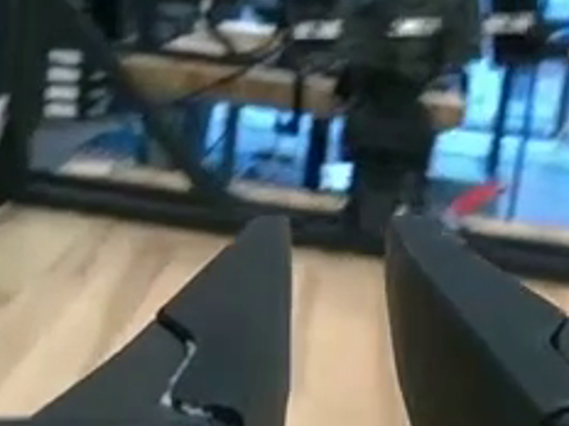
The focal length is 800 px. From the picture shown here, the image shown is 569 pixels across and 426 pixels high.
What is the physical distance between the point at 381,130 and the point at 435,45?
15.8cm

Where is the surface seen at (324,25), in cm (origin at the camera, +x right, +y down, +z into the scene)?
(3.0, -14.3, 59.6)

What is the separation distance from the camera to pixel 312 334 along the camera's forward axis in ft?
1.969

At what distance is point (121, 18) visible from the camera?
2.109m

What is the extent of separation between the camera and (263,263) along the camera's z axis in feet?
0.291

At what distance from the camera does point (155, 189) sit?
2.668 ft

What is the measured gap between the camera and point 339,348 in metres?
0.584

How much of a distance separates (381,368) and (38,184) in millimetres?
420

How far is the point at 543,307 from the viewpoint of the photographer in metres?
0.081

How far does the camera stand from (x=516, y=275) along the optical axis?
0.762 meters

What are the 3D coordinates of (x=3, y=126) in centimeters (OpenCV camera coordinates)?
(-26.5, -8.3, 74.5)

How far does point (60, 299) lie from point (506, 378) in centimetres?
56.4

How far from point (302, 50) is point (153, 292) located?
0.222 metres

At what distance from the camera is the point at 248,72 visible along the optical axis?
1.747 meters

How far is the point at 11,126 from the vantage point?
0.750m

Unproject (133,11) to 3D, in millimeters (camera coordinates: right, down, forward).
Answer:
(-414, -556, 2143)
